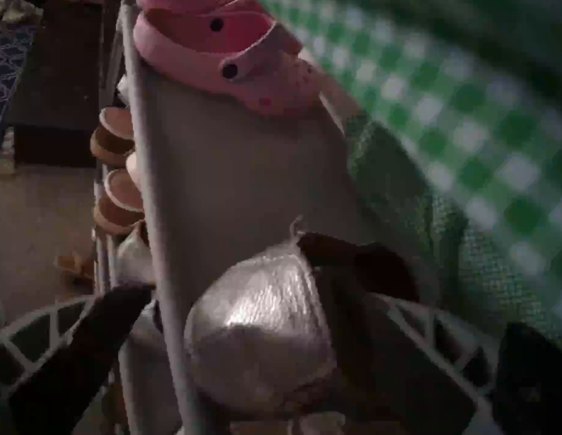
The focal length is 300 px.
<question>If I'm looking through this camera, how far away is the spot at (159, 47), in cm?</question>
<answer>24.5</answer>
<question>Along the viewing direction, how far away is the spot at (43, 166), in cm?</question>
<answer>84.4</answer>
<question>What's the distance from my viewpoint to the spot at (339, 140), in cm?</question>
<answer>38.5</answer>
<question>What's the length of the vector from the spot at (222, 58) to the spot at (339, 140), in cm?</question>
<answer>18.4</answer>
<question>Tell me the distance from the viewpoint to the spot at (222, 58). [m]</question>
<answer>0.266</answer>
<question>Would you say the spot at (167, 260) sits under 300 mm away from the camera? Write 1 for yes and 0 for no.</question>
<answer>1</answer>
